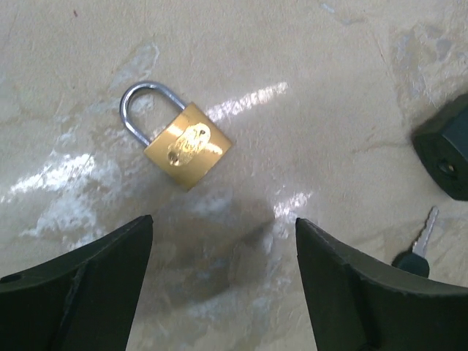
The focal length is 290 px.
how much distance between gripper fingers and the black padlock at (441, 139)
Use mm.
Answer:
138 millimeters from the fingertips.
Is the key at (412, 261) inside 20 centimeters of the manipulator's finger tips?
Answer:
Yes
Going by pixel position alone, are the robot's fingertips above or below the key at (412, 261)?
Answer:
In the camera image, the robot's fingertips are above the key at (412, 261).
